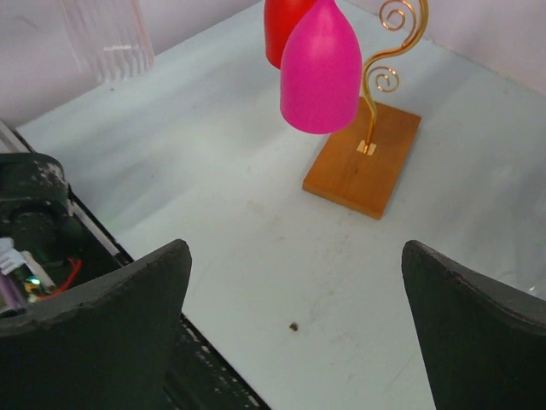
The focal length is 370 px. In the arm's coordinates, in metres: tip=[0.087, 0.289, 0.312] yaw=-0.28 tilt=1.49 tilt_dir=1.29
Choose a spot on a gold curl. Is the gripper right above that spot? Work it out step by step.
Gold curl: pixel (372, 60)
Spot straight below the gripper: (295, 380)
Gap right in the image ≈ 0.094 m
Gap up in the image ≈ 0.327 m
Image right, in the arm's axes = (cos(yaw), sin(yaw)) = (cos(-0.28), sin(-0.28)) = (0.961, -0.276)
Image up, in the arm's axes = (-sin(yaw), cos(yaw)) = (0.276, 0.961)
Move = gap right × image right + gap up × image up = 0.094 × (0.961, -0.276) + 0.327 × (0.276, 0.961) = (0.181, 0.288) m
Goal = tip + move = (0.087, 0.289) + (0.181, 0.288) = (0.268, 0.577) m
Length of the move = √(0.181² + 0.288²) = 0.340 m
Lined up (within 0.02 m)? 0.340 ≥ 0.02, so no
